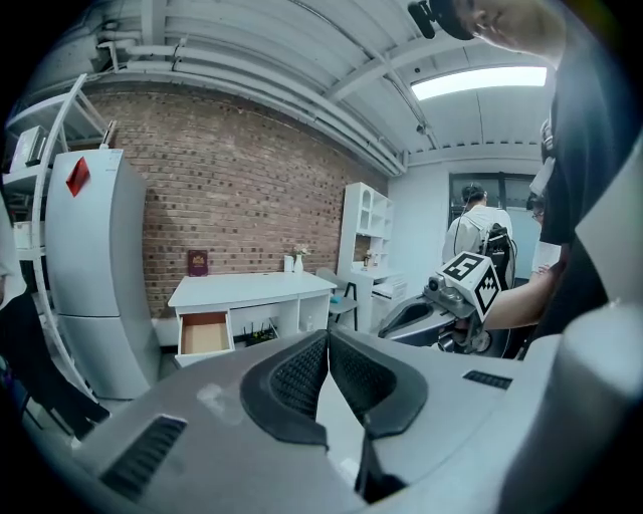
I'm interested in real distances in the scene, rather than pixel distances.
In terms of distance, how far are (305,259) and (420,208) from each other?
7.139 ft

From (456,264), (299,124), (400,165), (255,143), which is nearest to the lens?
(456,264)

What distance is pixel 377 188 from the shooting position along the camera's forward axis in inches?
101.23

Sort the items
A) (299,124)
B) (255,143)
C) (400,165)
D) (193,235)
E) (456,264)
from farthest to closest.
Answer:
(400,165) > (299,124) > (255,143) > (193,235) > (456,264)

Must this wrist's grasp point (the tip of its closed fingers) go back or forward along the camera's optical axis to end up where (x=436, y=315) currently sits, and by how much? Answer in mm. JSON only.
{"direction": "forward", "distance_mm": 63}

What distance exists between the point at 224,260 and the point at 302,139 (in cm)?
159.8

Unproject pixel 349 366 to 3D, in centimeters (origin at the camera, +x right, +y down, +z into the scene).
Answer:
(1.4, 6.5, 7.7)

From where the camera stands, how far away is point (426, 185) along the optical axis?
2.256 meters

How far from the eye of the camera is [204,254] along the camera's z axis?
42.83 inches

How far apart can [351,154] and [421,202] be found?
57.84 inches

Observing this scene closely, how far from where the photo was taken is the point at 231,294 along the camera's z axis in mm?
888

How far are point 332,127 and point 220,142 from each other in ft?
4.216

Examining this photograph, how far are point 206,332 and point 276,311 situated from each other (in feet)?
2.626

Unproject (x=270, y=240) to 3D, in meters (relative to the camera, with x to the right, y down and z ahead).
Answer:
(-0.553, -0.165, 1.506)

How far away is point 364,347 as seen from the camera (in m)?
0.072

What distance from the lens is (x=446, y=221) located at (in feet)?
6.812

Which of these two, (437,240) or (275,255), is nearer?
(275,255)

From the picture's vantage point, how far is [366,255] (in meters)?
2.483

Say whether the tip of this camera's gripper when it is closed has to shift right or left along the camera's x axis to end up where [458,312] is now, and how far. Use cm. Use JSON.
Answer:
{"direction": "right", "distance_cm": 16.9}

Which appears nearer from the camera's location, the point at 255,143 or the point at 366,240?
the point at 255,143

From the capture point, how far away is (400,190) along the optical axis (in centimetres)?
259.9

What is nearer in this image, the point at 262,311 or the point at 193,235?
the point at 193,235

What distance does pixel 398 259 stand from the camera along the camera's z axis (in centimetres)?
265.7

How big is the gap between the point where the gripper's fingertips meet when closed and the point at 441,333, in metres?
0.173

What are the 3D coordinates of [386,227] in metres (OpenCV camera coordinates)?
(1.030, -0.487, 2.416)

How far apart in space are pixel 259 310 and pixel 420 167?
3373 mm

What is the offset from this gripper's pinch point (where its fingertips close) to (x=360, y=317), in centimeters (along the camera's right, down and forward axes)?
(44.0, 72.3, 170.5)
